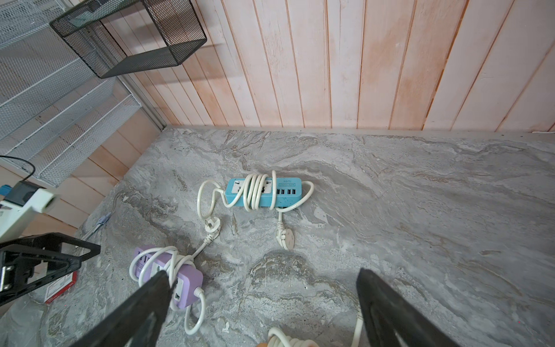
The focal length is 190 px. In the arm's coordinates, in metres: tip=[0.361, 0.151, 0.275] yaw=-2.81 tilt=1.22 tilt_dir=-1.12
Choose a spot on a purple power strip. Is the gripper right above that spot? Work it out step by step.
Purple power strip: pixel (189, 276)
Going straight down, the gripper lands at: (322, 334)
Offset right in the image ≈ -0.214 m
Offset up in the image ≈ 0.076 m
Image right, in the arm's axes = (cos(yaw), sin(yaw)) = (cos(-2.81), sin(-2.81)) = (-0.946, -0.326)
Image up, in the arm's axes = (-sin(yaw), cos(yaw)) = (0.326, -0.946)
Move = offset right × image right + offset up × image up = -0.214 × (-0.946, -0.326) + 0.076 × (0.326, -0.946) = (0.227, -0.002) m
Target = tip + move = (0.361, 0.151) + (0.227, -0.002) = (0.588, 0.149) m
Distance to move = √(0.227² + (-0.002)²) = 0.227 m
Lined up (within 0.02 m)? 0.227 ≥ 0.02, so no
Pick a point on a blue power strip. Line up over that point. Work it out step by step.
Blue power strip: pixel (290, 188)
Going straight down, the gripper lands at: (322, 334)
Offset right in the image ≈ -0.021 m
Offset up in the image ≈ 0.217 m
Image right, in the arm's axes = (cos(yaw), sin(yaw)) = (cos(-2.81), sin(-2.81)) = (-0.946, -0.326)
Image up, in the arm's axes = (-sin(yaw), cos(yaw)) = (0.326, -0.946)
Move = offset right × image right + offset up × image up = -0.021 × (-0.946, -0.326) + 0.217 × (0.326, -0.946) = (0.091, -0.198) m
Target = tip + move = (0.361, 0.151) + (0.091, -0.198) = (0.452, -0.047) m
Distance to move = √(0.091² + (-0.198)²) = 0.218 m
Lined up already (within 0.02 m)? 0.218 ≥ 0.02, so no
